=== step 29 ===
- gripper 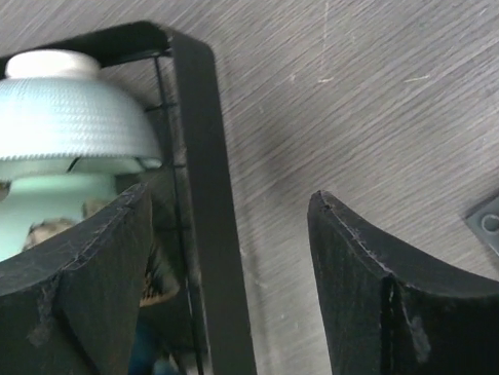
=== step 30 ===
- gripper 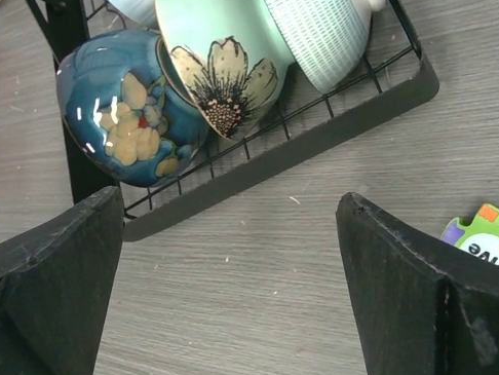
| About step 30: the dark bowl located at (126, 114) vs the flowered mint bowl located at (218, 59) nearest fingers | the flowered mint bowl |
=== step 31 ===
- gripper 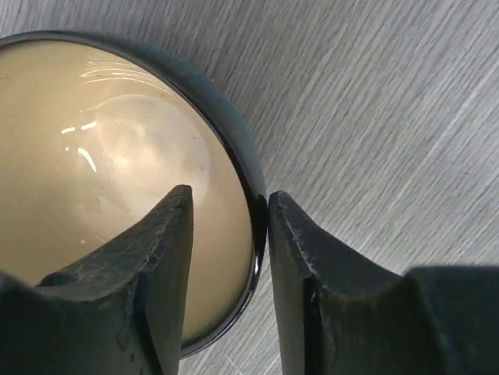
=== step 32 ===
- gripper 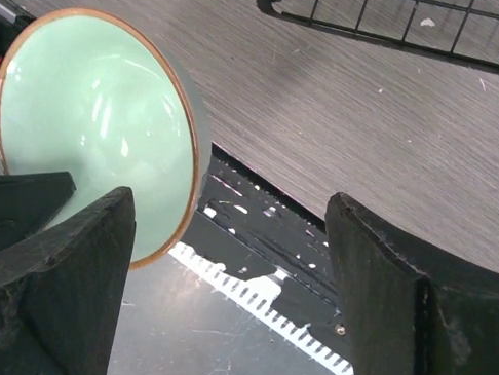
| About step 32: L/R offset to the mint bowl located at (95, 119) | 72 mm to the left |
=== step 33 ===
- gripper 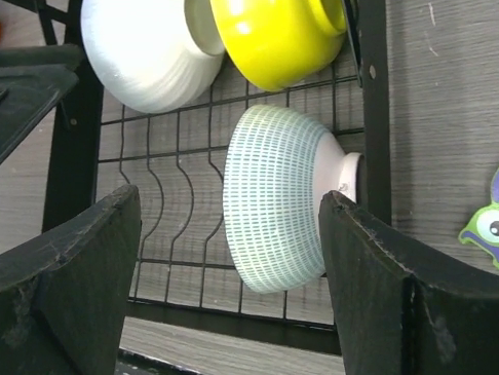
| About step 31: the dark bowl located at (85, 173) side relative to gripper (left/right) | left |
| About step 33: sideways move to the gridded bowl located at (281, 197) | 25 mm to the right |
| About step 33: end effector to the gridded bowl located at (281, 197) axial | 42 mm |
